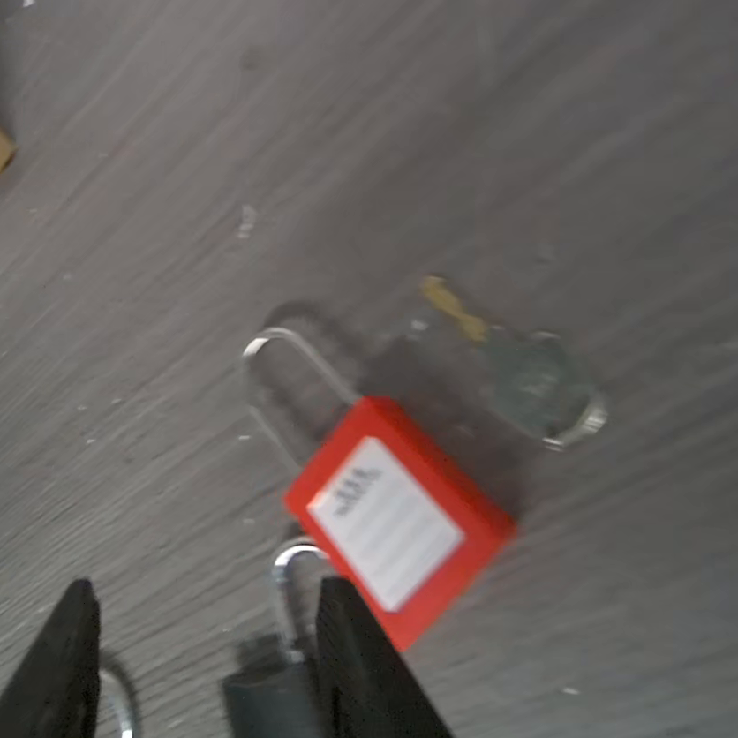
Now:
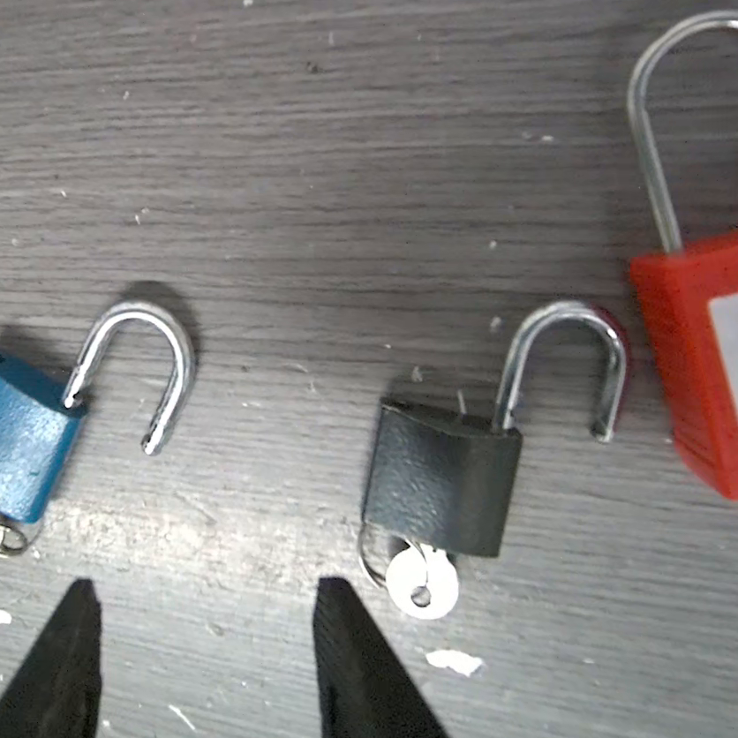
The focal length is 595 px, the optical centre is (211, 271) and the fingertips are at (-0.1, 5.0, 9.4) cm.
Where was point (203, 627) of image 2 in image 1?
out of view
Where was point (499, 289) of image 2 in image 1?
[265, 551]
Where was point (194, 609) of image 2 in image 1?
out of view
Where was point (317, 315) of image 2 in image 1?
[184, 627]
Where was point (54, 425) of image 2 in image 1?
out of view
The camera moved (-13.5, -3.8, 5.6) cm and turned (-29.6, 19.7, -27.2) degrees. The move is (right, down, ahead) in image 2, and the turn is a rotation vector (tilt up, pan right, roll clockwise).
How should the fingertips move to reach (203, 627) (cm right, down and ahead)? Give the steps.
In image 1: out of view, so can't triangulate
Depth by eye ≈ 16.9 cm
Right of the camera ≈ -0.2 cm
Down from the camera ≈ 9.5 cm
From the fingertips = (right, down, depth) - fingertips = (-0.2, 9.5, 16.9) - (-0.1, 5.0, 9.4) = (-0.1, 4.5, 7.5) cm
Is that point where the fingertips would close? no
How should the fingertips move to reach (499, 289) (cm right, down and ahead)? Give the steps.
In image 1: (265, 551)
Lens distortion: small
Corrected for the turn = (265, 551) rotated by (29.6, -19.7, 27.2) degrees = (6, 184)
Parallax in x = 6 - 499 = -493 px
Pixels from centre = 6 - 211 = -205 px
Depth = (focal length × move right - pixels from centre × move ahead) / parallax = (595 × (-13.5) - (-205) × 5.6) / (-493) = (-8032.5 - (-1148)) / (-493) = -6884.5 / (-493) = 14.0 cm
Right of the camera = (x - centre x) × depth / focal length = (499 - 211) × 14.0 / 595 = 6.8 cm
Down from the camera = (y - centre y) × depth / focal length = (289 - 271) × 14.0 / 595 = 0.4 cm
From the fingertips = (right, down, depth) - fingertips = (6.8, 0.4, 14.0) - (-0.1, 5.0, 9.4) = (6.9, -4.6, 4.6) cm
Is that point where the fingertips would close? no
